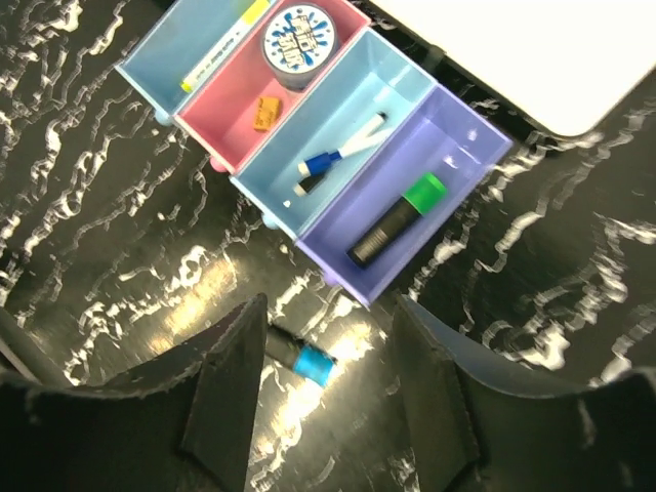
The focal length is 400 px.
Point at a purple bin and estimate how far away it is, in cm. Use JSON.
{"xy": [445, 140], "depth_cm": 37.3}
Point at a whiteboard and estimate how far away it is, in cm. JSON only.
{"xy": [564, 58], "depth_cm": 31.4}
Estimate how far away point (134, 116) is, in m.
0.43
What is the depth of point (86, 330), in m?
0.42
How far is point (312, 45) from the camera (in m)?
0.32
